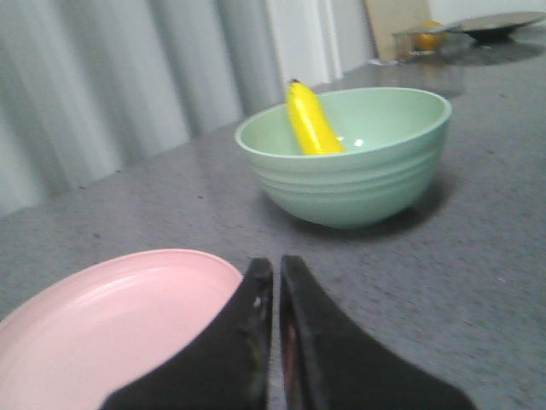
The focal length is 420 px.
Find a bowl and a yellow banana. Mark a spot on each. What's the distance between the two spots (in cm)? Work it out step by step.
Bowl: pixel (391, 128), depth ≈ 45.6 cm
Yellow banana: pixel (317, 138), depth ≈ 43.6 cm
Offset in the image plane ≈ 8.2 cm
Depth offset = 45.6 − 43.6 = 2.0 cm
Distance = √(offset in the image plane² + depth offset²) = √(8.2² + 2.0²) = 8.4 cm
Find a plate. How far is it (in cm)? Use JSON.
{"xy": [101, 328], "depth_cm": 32.7}
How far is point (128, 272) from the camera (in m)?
0.373
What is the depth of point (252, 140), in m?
0.427
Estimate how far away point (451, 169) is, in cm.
48.4
